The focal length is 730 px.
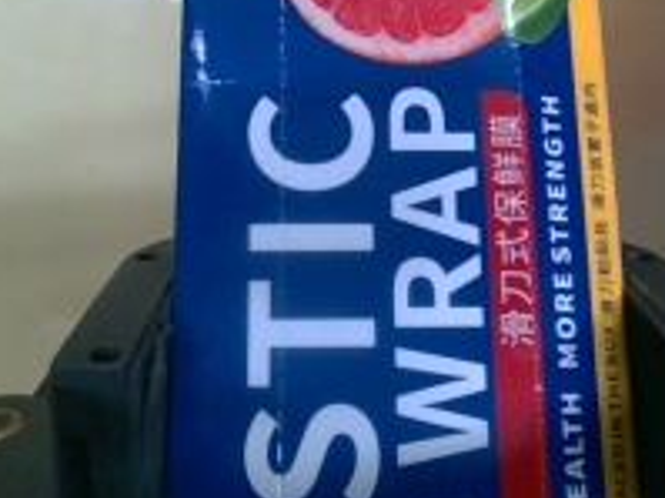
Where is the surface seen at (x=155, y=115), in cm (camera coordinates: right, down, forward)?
(-5.5, -4.1, 22.2)

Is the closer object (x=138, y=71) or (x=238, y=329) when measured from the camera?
(x=238, y=329)

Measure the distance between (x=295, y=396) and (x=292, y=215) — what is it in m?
0.020

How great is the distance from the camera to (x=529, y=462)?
0.265ft

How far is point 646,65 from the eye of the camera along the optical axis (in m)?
0.091

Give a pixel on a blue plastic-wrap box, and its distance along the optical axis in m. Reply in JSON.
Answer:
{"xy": [392, 262], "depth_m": 0.082}

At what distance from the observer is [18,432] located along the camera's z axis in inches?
2.53

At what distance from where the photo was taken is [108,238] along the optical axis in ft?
0.750

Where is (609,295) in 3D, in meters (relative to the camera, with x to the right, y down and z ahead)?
(0.032, 0.005, 0.084)

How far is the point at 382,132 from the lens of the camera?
0.083m

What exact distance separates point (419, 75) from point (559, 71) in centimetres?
1.7

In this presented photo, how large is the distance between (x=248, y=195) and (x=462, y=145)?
0.99 inches

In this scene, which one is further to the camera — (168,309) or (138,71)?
(138,71)

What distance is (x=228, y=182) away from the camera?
81 millimetres

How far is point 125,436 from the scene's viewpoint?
7.1 cm

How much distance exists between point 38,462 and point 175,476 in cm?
2.0

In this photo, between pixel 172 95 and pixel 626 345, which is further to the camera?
pixel 172 95

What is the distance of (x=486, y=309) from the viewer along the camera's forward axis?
0.082m
